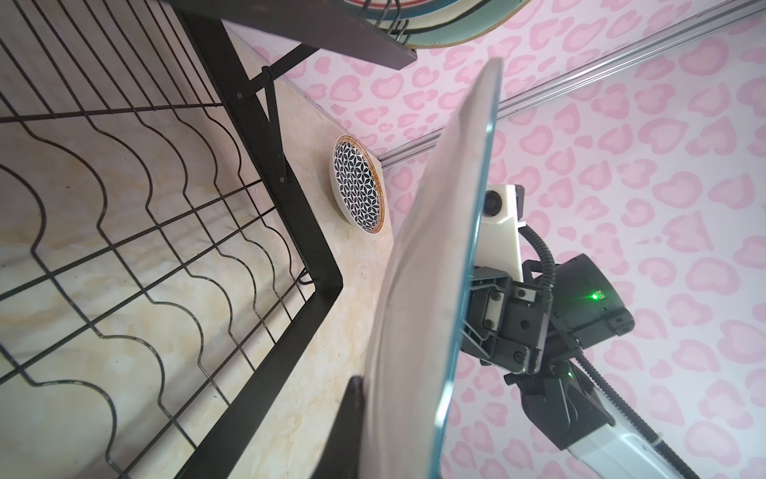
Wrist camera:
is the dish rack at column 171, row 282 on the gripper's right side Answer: no
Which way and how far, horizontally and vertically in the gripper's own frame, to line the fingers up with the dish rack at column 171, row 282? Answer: 17.7cm left, then 4.9cm down
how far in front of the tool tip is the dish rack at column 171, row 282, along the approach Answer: approximately 13.1cm
